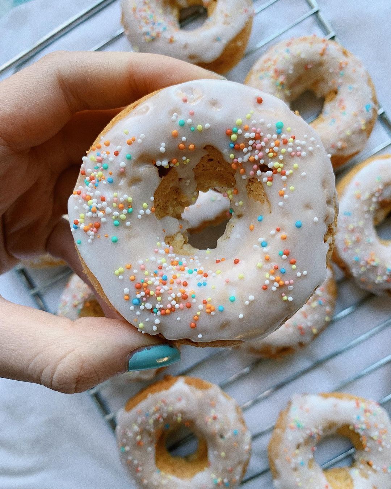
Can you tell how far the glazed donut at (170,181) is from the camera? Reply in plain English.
The glazed donut at (170,181) sits about 0.206 metres away.
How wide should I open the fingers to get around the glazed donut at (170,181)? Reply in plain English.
Around 0.079 metres, I'd say.
